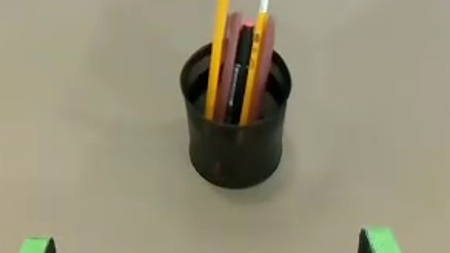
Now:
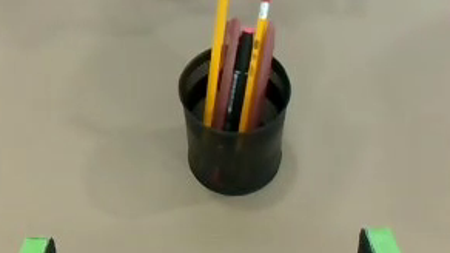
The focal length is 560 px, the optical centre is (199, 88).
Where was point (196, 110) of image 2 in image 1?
[197, 103]
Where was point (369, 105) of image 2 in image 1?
[367, 99]
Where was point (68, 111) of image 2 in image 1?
[69, 108]
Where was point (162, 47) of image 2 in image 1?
[162, 43]
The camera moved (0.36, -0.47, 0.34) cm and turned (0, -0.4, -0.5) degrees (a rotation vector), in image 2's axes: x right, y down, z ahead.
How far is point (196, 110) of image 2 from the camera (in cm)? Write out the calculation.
In image 1: (197, 103)
Lens distortion: small
Without the rotation = (197, 103) rotated by (0, 0.4, 0.5) degrees = (201, 103)
Shift in y = 103 − 110 = -7 px, too small to triangulate
Depth by eye ≈ 44.7 cm
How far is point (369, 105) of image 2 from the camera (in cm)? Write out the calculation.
In image 1: (367, 99)
Lens distortion: too large to triangulate
Depth by eye ≈ 51.2 cm
